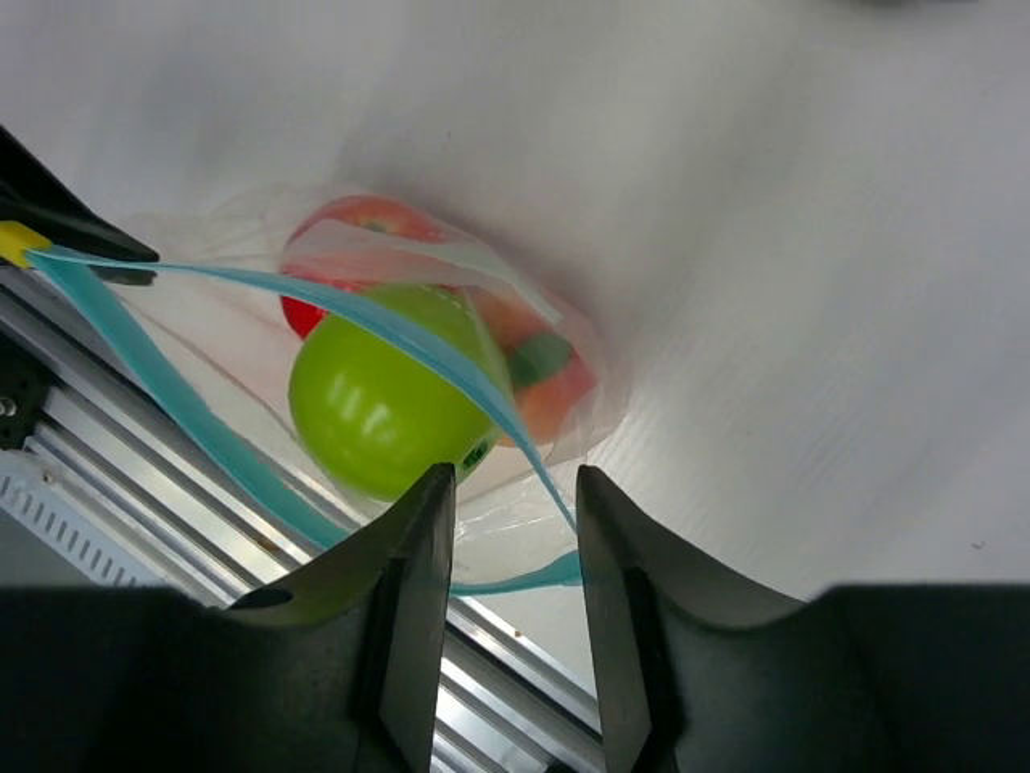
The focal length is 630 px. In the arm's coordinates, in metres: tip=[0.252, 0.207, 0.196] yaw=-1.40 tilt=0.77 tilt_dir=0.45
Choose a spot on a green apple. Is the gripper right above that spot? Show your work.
Green apple: at (377, 417)
Going straight down, the gripper lands at: (611, 381)
Gap right in the image: about -0.060 m
Gap up in the image: about 0.003 m
Image right, in the arm's axes = (cos(yaw), sin(yaw)) = (cos(-1.40), sin(-1.40)) = (0.170, -0.985)
Image up, in the arm's axes = (-sin(yaw), cos(yaw)) = (0.985, 0.170)
Move = gap right * image right + gap up * image up = -0.060 * (0.170, -0.985) + 0.003 * (0.985, 0.170) = (-0.007, 0.060) m
New position = tip + move = (0.252, 0.207) + (-0.007, 0.060) = (0.245, 0.267) m
Distance to move = sqrt((-0.007)^2 + 0.060^2) = 0.060 m
Lined up (within 0.02 m)? 0.060 >= 0.02, so no
